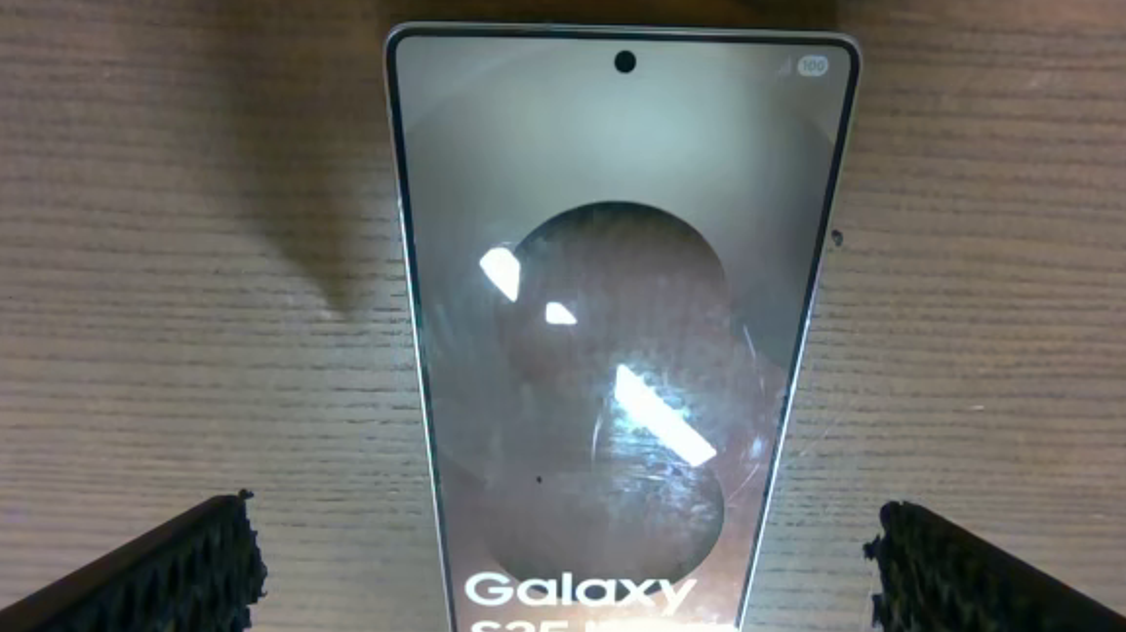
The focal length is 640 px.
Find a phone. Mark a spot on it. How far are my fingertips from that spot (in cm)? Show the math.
Where the fingertips would meet: pixel (576, 537), depth ≈ 9.5 cm
Phone: pixel (619, 153), depth ≈ 10.9 cm
Forward = object depth − fingertip depth = 10.9 − 9.5 = 1.4 cm
Right of the fingertips ≈ 0.7 cm
Down from the fingertips ≈ -6.1 cm
Straight-line distance = √(forward² + right² + down²) = √(1.4² + 0.7² + (-6.1)²) = 6.3 cm
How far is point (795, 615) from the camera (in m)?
0.182
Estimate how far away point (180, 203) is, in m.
0.118
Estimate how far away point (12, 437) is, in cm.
14.1
